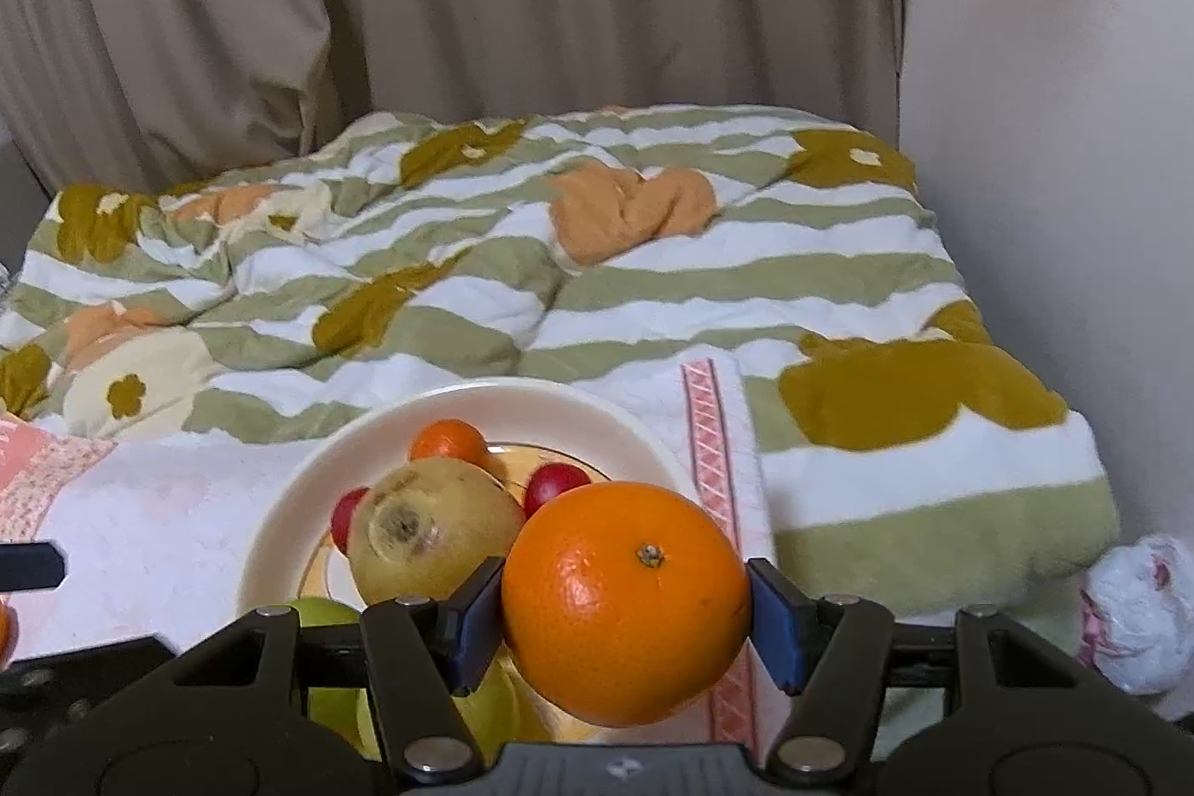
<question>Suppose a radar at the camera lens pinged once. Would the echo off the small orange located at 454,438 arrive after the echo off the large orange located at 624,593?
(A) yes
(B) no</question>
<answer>(A) yes</answer>
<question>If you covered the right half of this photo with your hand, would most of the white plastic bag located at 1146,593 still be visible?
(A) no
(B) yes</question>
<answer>(A) no</answer>
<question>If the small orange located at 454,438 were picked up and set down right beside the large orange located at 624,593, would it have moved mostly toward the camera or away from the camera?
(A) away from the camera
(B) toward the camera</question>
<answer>(B) toward the camera</answer>
